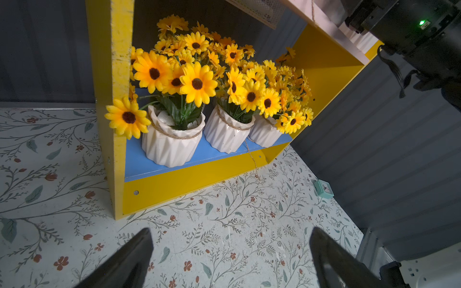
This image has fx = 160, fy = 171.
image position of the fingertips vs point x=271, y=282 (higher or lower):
Higher
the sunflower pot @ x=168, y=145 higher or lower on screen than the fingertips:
Higher
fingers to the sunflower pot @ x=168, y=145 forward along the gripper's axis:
14.5 centimetres
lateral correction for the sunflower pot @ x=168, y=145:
Left
